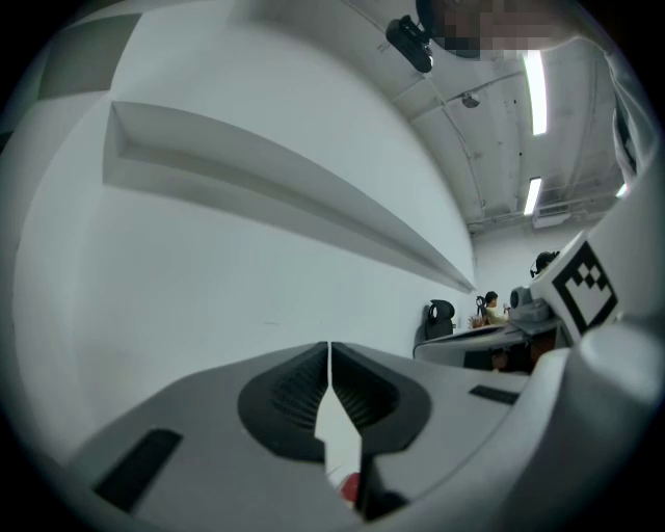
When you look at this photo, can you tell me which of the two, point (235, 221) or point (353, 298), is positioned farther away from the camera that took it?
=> point (353, 298)
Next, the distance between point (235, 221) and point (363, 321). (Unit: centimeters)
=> 57.3
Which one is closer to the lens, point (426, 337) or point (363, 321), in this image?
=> point (363, 321)
